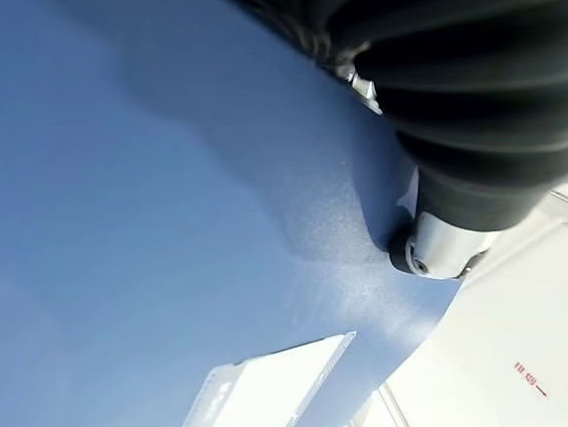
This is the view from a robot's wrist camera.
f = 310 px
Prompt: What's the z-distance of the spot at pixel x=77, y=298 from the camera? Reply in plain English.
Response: Its depth is about 79 millimetres.

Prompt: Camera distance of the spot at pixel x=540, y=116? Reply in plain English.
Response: 53 millimetres or so.

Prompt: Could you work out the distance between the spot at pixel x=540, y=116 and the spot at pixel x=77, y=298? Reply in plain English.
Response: Just about 107 millimetres.

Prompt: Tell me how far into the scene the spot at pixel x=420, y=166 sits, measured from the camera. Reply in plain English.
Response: Depth: 74 millimetres.

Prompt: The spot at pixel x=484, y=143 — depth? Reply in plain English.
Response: Looks like 62 millimetres.

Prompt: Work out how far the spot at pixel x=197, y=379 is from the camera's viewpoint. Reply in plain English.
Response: Depth: 119 millimetres.

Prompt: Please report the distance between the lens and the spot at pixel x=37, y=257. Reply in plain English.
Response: The depth is 69 millimetres.

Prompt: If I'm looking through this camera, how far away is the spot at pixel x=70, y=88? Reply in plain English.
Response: The camera is 61 millimetres from the spot at pixel x=70, y=88.

